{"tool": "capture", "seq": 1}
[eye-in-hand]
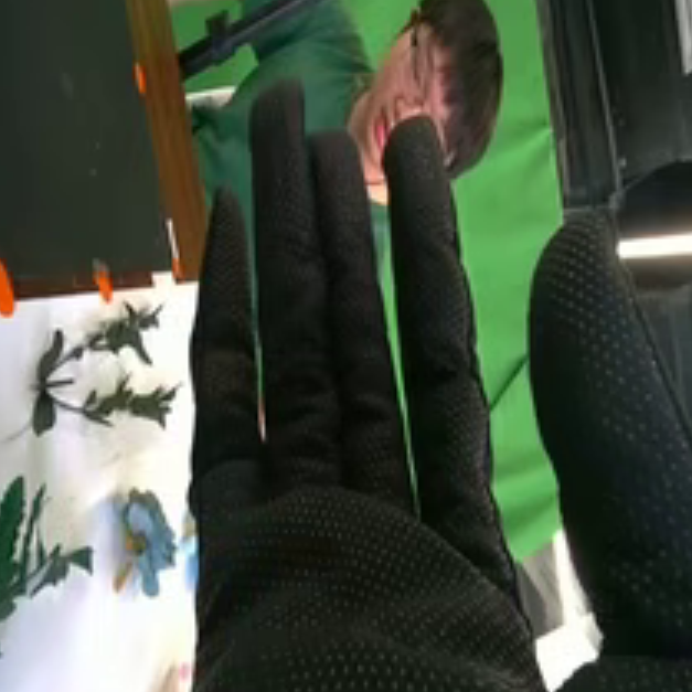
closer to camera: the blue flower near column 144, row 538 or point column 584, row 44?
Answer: the blue flower near column 144, row 538
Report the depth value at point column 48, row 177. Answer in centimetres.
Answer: 23.1 cm
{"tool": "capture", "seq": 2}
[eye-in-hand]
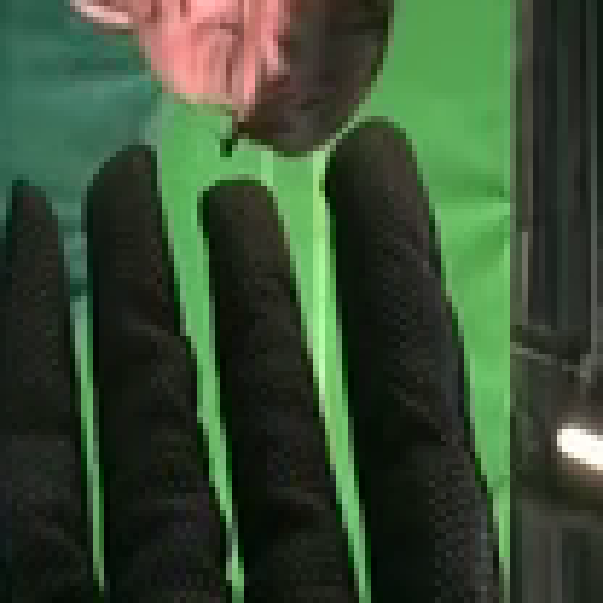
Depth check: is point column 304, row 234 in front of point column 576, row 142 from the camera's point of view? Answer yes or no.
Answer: yes
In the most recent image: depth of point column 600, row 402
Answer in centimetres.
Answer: 275.9 cm
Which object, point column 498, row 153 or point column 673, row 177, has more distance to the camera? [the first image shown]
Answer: point column 673, row 177
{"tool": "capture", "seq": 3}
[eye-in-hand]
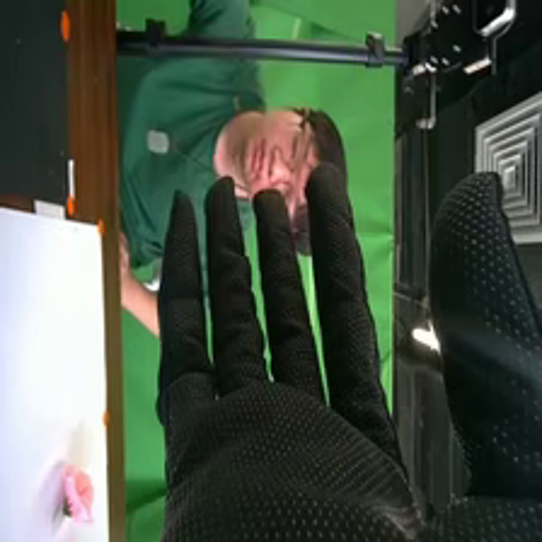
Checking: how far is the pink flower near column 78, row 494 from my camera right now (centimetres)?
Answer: 28.3 cm
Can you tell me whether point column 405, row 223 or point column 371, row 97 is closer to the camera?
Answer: point column 371, row 97
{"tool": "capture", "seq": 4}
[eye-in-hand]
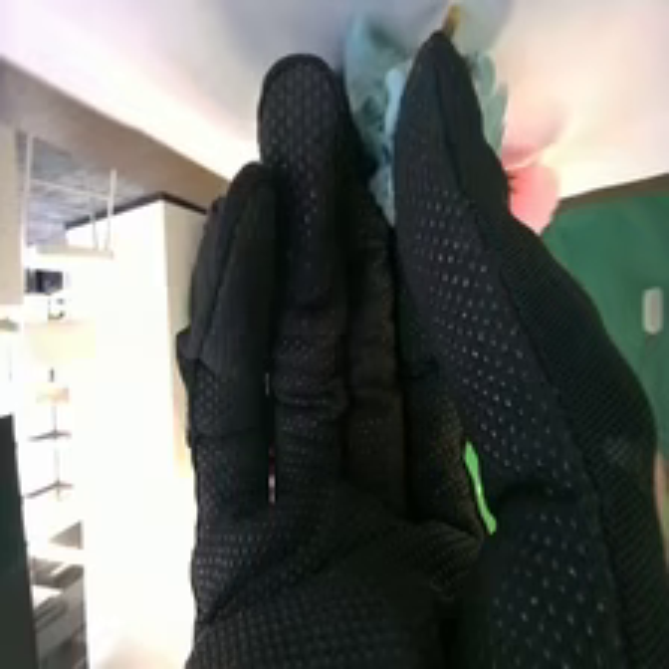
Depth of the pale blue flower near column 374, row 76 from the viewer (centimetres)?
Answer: 9.6 cm
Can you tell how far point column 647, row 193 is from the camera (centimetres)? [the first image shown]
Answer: 226.7 cm
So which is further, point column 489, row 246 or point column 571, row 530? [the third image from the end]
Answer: point column 571, row 530
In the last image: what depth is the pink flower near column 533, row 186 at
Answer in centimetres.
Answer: 15.8 cm
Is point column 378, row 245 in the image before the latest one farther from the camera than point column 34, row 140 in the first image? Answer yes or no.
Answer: yes
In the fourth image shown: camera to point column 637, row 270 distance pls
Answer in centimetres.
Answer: 58.6 cm
